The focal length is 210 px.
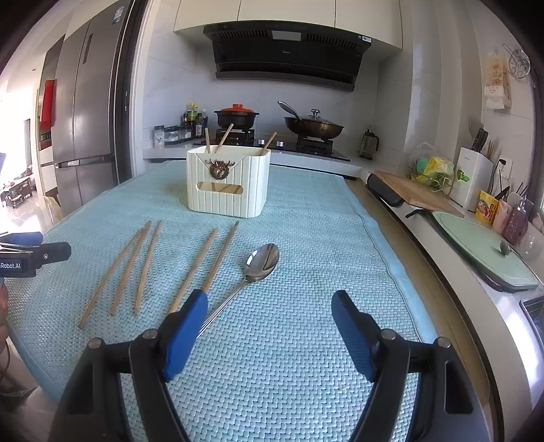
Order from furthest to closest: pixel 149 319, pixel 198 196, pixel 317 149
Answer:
pixel 317 149, pixel 198 196, pixel 149 319

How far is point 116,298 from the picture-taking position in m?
0.196

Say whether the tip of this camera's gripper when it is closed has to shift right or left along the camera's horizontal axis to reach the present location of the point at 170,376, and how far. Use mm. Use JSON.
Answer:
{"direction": "left", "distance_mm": 36}

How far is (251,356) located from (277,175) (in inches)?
24.42

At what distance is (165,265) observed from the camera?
260 millimetres

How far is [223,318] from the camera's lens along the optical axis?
20.7 centimetres

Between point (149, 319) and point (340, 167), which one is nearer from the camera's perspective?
point (149, 319)

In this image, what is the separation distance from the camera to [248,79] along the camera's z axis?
1085 millimetres

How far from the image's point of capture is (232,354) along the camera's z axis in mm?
170

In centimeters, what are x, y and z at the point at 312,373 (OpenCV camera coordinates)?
(4.0, 12.6, 15.7)

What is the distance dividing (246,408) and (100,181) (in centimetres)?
126.7

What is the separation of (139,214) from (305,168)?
0.636 metres

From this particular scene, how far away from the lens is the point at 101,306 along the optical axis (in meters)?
0.179

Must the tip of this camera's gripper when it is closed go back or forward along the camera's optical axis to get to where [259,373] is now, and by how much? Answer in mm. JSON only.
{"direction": "forward", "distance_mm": 26}

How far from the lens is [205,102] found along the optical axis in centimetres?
117.6

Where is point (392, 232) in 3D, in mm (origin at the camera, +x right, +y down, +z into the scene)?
(286, -6, 425)

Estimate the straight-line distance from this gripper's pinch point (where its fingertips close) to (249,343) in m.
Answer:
0.089

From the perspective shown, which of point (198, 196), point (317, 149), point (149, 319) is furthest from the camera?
point (317, 149)

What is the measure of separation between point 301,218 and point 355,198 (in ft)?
0.889

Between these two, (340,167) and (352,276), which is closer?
(352,276)

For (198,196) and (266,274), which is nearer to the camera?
(266,274)

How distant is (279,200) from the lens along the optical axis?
510 millimetres

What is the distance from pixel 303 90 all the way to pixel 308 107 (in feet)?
0.406

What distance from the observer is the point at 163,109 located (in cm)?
88.4

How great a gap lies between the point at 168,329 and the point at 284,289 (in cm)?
19.3

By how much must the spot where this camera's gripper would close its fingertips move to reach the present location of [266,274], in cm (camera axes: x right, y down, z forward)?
(-0.4, 1.2, 12.9)

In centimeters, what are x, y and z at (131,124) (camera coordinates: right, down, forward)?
(-62.4, -50.3, 70.1)
